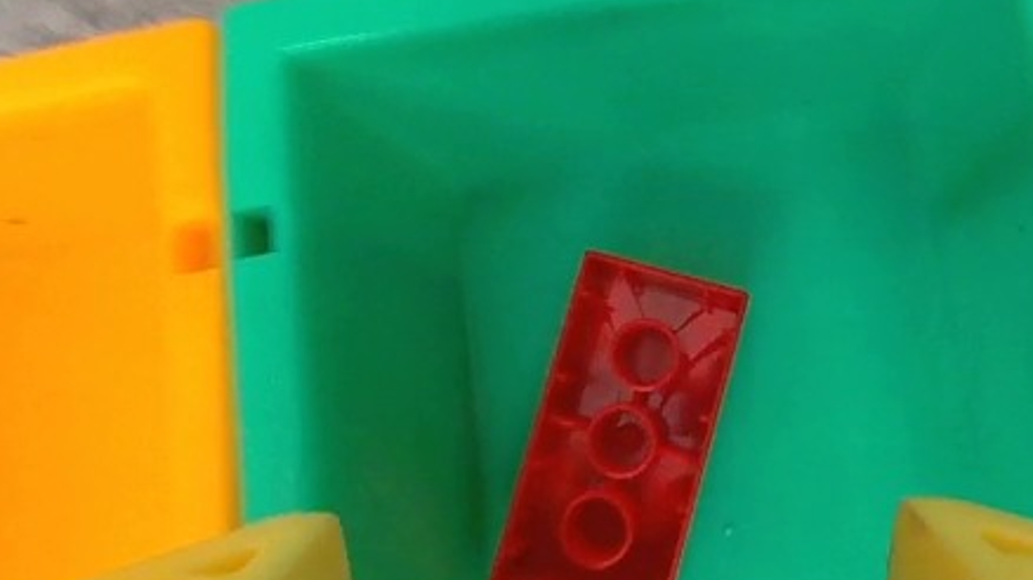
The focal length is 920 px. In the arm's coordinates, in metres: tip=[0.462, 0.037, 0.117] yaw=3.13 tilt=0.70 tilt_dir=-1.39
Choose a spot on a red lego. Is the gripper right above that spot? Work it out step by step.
Red lego: pixel (607, 493)
Going straight down, the gripper lands at: (684, 498)
Gap right in the picture ≈ -0.014 m
Gap up in the picture ≈ 0.001 m
Picture right, in the arm's axes = (cos(yaw), sin(yaw)) = (cos(3.13), sin(3.13)) = (-1.000, 0.012)
Picture up, in the arm's axes = (-sin(yaw), cos(yaw)) = (-0.012, -1.000)
Move = gap right * picture right + gap up * picture up = -0.014 * (-1.000, 0.012) + 0.001 * (-0.012, -1.000) = (0.014, -0.001) m
New position = tip + move = (0.462, 0.037) + (0.014, -0.001) = (0.476, 0.036) m
Distance to move = sqrt(0.014^2 + (-0.001)^2) = 0.014 m
Lined up (within 0.02 m)? 0.014 < 0.02, so yes
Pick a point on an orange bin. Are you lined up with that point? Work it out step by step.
Orange bin: pixel (41, 401)
Going straight down, the gripper lands at: (684, 498)
Gap right in the picture ≈ -0.146 m
Gap up in the picture ≈ 0.020 m
Picture right, in the arm's axes = (cos(yaw), sin(yaw)) = (cos(3.13), sin(3.13)) = (-1.000, 0.012)
Picture up, in the arm's axes = (-sin(yaw), cos(yaw)) = (-0.012, -1.000)
Move = gap right * picture right + gap up * picture up = -0.146 * (-1.000, 0.012) + 0.020 * (-0.012, -1.000) = (0.146, -0.022) m
New position = tip + move = (0.462, 0.037) + (0.146, -0.022) = (0.608, 0.015) m
Distance to move = sqrt(0.146^2 + (-0.022)^2) = 0.148 m
Lined up (within 0.02 m)? 0.148 >= 0.02, so no
